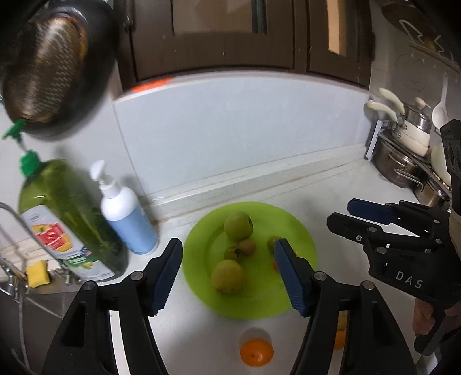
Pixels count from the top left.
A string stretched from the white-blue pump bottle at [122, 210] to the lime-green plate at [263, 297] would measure 23.3 cm.
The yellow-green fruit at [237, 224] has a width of 4.8 cm.
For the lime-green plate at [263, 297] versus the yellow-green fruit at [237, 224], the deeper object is the yellow-green fruit.
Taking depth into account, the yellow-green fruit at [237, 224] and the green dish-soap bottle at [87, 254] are 24.0 cm apart.
